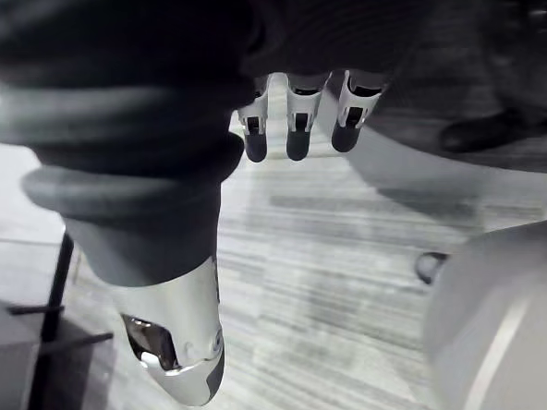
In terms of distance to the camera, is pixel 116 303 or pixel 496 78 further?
pixel 496 78

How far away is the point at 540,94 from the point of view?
21.6 centimetres

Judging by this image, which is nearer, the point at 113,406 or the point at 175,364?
the point at 175,364

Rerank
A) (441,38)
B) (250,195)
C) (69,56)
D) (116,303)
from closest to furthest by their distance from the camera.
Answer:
(69,56) → (116,303) → (441,38) → (250,195)

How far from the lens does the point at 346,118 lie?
125mm

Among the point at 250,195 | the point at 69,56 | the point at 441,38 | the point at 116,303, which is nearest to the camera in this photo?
the point at 69,56

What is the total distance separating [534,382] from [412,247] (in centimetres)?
42.4

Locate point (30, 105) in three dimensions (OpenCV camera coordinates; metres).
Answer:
(-0.034, -0.014, 0.039)

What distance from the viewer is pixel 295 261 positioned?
2.237ft

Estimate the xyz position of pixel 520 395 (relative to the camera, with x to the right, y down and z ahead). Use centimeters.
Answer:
(14.6, 11.3, 15.8)

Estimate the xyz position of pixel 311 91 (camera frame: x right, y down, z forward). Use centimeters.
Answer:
(1.8, -5.2, 13.3)

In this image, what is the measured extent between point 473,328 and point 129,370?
3.454 feet

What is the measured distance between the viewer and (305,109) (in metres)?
0.15

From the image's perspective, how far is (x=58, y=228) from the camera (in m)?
1.13

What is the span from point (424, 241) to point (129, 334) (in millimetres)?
585

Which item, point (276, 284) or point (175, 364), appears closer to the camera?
point (175, 364)

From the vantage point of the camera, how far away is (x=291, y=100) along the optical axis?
5.60 inches

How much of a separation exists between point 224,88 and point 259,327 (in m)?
0.72

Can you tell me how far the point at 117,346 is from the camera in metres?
0.96

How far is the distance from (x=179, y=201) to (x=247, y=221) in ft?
2.44

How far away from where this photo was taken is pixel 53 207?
4.6cm

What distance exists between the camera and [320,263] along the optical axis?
64.6 cm

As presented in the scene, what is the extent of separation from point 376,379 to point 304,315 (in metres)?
0.19
